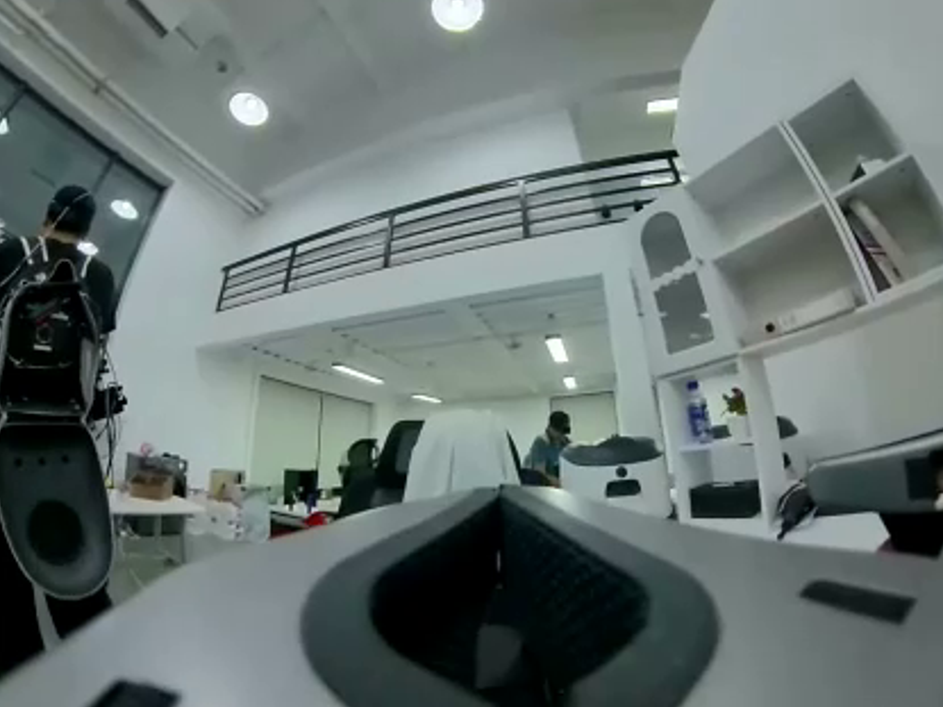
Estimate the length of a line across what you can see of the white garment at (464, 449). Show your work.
True size ≈ 24.3 cm
Opposite edges: (410, 459), (513, 442)
Size in the image = √((513 - 410)² + (459 - 442)²) = 104 px
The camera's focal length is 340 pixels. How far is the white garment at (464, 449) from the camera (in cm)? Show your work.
Distance from the camera = focal length · true size / size in the image = 340 · 24.3 / 104 = 79.4 cm
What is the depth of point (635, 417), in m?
2.25
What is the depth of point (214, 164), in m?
3.64
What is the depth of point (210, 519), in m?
2.84
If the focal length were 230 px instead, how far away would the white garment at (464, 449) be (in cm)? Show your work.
Distance from the camera = focal length · true size / size in the image = 230 · 24.3 / 104 = 53.7 cm
